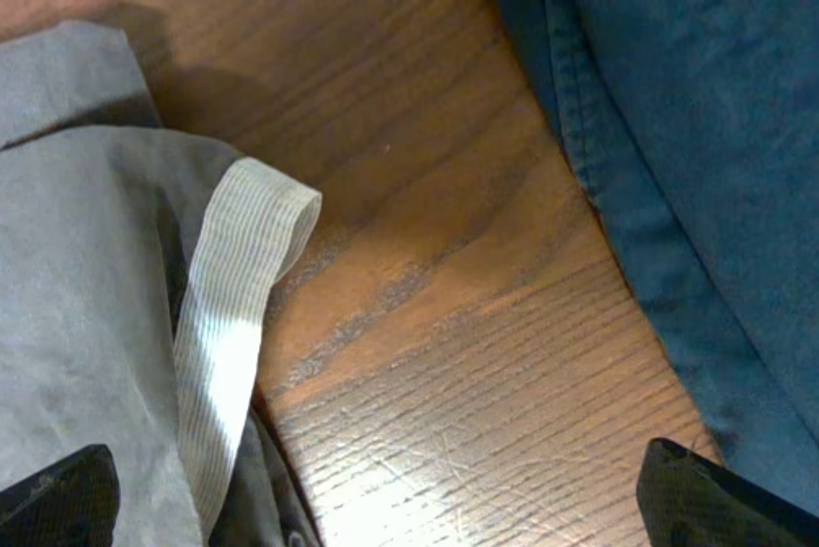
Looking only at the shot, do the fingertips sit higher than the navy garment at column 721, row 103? No.
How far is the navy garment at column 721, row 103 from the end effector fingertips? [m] Something like 0.148 meters.
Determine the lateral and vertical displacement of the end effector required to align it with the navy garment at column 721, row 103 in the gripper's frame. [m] You'd move 0.101 meters right and 0.057 meters up.
